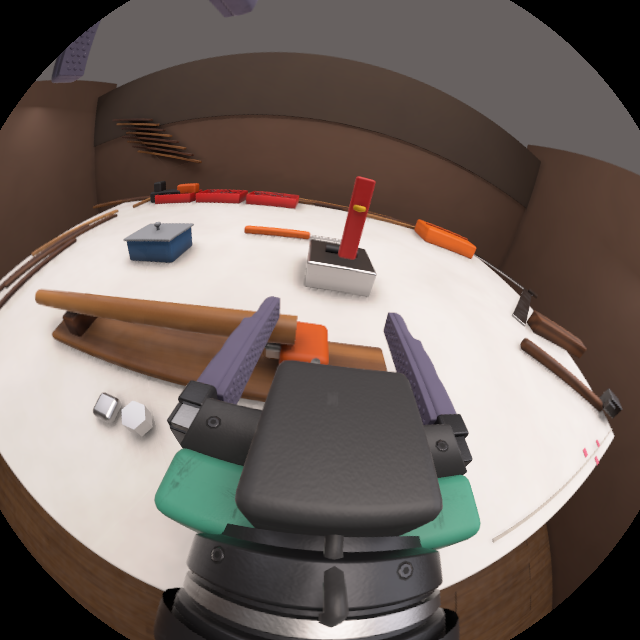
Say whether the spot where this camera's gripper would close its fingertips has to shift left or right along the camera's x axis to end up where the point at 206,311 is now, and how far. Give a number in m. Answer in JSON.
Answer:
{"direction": "left", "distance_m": 0.109}

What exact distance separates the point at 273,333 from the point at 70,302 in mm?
277

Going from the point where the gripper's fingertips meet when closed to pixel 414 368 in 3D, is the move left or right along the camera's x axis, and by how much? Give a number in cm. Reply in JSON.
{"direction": "right", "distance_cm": 3.7}

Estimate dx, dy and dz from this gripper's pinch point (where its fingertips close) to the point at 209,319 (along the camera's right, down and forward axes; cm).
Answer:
(-10.4, 0.4, 0.7)

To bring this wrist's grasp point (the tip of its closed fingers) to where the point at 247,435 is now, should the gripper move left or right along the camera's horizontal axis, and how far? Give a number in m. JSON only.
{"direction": "left", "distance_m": 0.029}

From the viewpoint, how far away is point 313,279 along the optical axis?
37.3cm

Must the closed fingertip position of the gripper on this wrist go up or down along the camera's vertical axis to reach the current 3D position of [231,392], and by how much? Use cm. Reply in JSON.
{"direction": "down", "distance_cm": 3.4}

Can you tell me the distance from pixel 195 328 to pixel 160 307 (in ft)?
0.142

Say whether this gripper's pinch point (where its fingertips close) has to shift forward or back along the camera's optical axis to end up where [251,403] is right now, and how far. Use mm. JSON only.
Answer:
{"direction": "forward", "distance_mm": 35}

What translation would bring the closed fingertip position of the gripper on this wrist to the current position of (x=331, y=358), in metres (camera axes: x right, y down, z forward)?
(0.003, 0.048, 0.082)

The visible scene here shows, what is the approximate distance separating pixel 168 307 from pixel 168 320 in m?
0.012

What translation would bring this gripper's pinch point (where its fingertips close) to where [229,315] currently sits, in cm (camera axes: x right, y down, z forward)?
(-8.7, 0.0, 1.1)

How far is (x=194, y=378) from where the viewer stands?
19.4 centimetres

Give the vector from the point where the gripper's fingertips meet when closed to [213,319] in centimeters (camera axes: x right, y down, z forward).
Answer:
(-10.1, 0.4, 0.8)

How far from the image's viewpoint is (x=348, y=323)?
328 mm

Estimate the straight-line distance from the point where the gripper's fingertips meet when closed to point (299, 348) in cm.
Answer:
5.0

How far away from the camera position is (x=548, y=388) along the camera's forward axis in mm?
282

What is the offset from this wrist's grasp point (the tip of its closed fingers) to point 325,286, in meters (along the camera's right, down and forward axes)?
(-0.001, -0.053, 0.213)

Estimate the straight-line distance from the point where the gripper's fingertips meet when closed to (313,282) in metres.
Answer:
0.218

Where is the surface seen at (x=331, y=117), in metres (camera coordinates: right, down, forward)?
(0.063, -1.111, 0.875)
